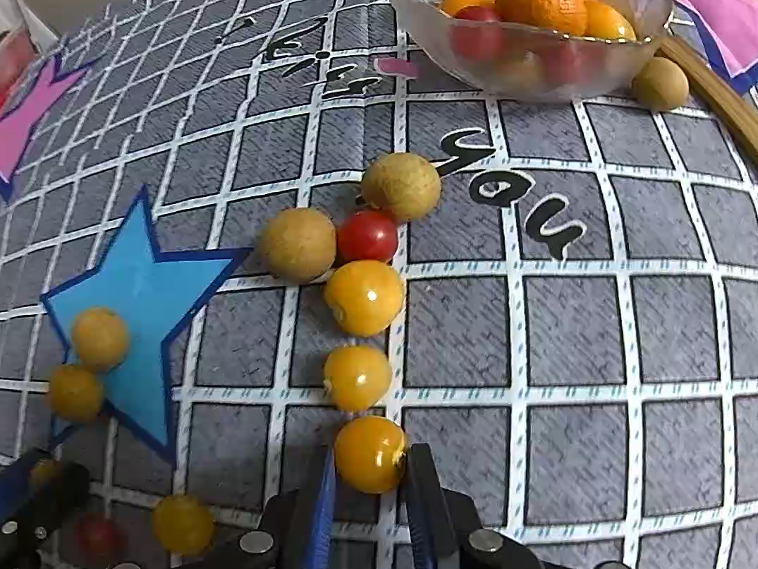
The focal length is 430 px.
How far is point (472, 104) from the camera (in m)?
0.158
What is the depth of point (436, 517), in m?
0.080
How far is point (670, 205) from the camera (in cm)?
12.9
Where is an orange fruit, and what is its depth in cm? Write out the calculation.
Location: (370, 454)
Edge pixels: (360, 492), (375, 415)
Size in pixels = √((375 − 360)² + (492 − 415)²) = 78 px
True size ≈ 2.2 cm
Distance = focal length × true size ÷ size in pixels = 430 × 2.2 ÷ 78 = 12.1 cm
